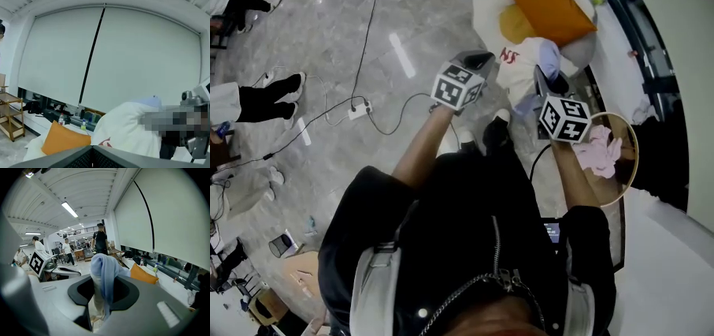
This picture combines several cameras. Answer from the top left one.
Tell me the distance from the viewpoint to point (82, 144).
70.2 centimetres
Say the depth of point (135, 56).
122.0 centimetres
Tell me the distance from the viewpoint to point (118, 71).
122.3 centimetres
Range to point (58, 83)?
132.5 centimetres
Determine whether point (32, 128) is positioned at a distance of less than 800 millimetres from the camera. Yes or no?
No
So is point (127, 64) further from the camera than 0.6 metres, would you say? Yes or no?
Yes
